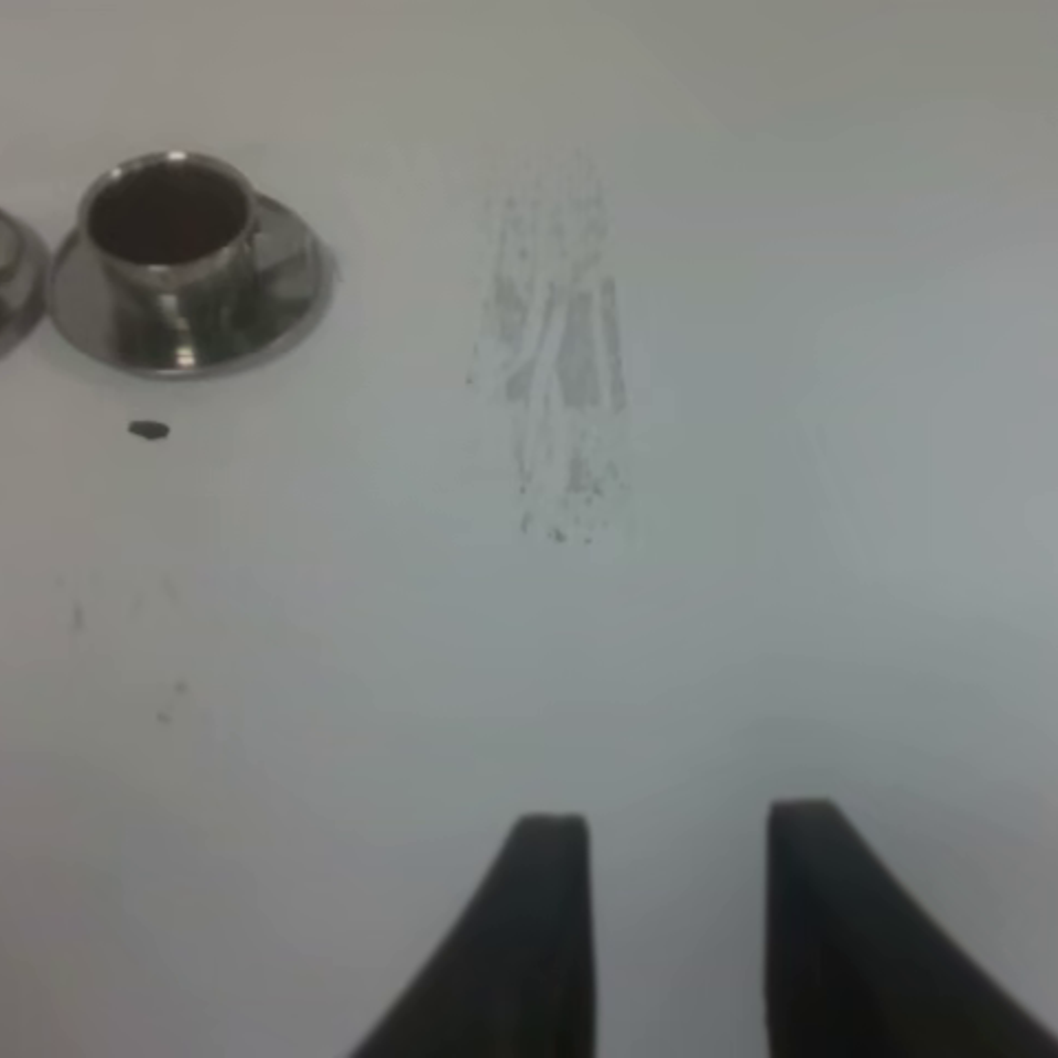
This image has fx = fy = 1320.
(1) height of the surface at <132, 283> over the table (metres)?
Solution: 0.032 m
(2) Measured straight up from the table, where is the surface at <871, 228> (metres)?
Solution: 0.000 m
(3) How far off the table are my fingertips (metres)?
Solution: 0.233 m
